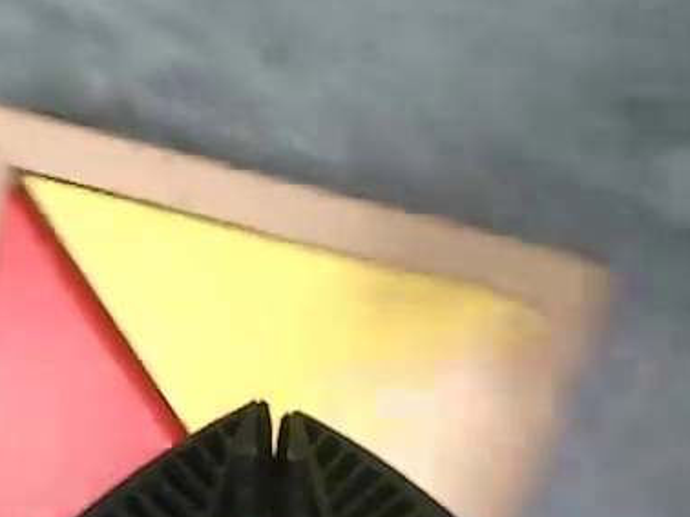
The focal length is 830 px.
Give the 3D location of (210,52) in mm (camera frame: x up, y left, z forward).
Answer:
(39, 25, 157)

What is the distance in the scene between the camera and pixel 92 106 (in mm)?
160

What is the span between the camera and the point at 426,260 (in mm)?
158

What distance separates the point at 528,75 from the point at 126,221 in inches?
3.17

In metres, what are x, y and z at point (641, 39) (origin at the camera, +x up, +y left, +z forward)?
(0.040, -0.054, 0.155)

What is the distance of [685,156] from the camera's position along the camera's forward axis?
0.159 meters

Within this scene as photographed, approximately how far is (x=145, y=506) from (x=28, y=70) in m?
0.097

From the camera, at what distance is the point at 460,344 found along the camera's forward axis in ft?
0.534

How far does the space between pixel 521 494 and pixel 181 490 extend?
0.090 m

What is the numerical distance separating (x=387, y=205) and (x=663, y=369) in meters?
0.064

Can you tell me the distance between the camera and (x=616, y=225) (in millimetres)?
162

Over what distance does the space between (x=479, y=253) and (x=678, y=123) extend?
0.043 m

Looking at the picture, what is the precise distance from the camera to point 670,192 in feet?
0.526

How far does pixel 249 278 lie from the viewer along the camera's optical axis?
0.161m

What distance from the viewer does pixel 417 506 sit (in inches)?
4.10

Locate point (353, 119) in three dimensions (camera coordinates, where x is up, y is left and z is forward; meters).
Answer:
(0.026, -0.002, 0.159)

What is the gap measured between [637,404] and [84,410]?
0.364 ft

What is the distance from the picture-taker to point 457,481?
170 mm
